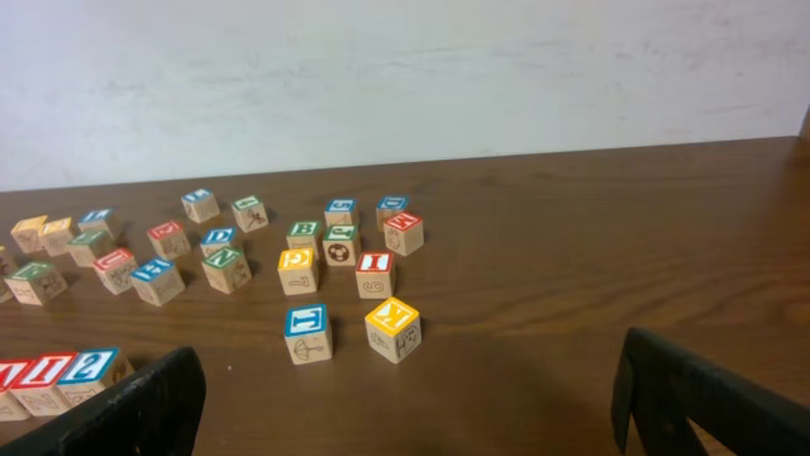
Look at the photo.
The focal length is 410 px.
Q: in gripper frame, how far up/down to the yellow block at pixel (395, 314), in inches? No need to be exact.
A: down: 5 inches
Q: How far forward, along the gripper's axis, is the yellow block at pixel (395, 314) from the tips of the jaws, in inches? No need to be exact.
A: 7 inches
